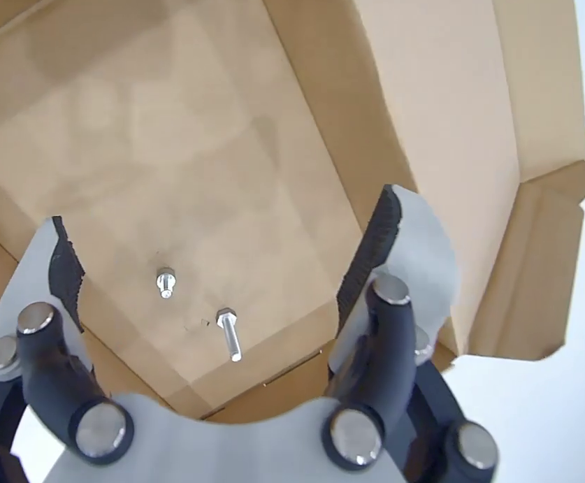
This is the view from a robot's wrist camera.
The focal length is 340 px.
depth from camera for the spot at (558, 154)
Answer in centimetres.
34.5 cm
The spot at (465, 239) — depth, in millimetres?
231 mm
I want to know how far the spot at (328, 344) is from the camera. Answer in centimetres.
30.1 cm
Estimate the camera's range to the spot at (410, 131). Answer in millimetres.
161 mm
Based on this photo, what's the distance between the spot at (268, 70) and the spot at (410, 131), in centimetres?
8.6 cm
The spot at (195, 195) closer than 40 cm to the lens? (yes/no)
yes
